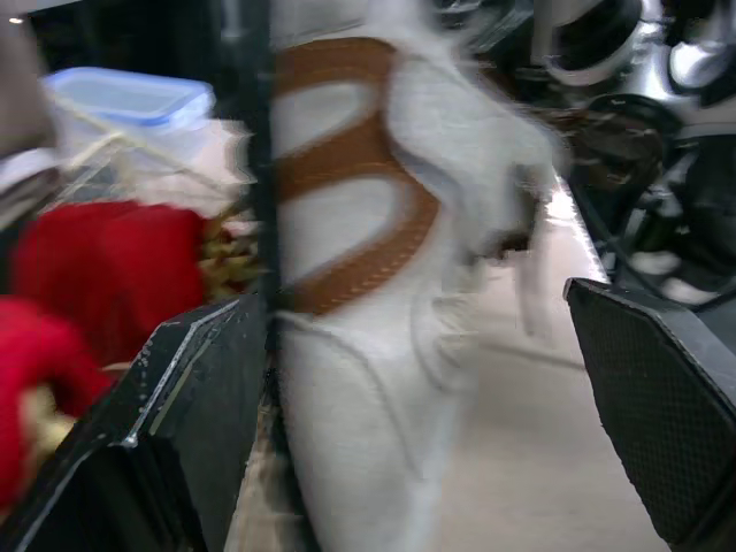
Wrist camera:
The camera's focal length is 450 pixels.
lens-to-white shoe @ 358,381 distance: 0.094m
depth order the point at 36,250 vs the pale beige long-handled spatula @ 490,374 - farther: can't see any pale beige long-handled spatula
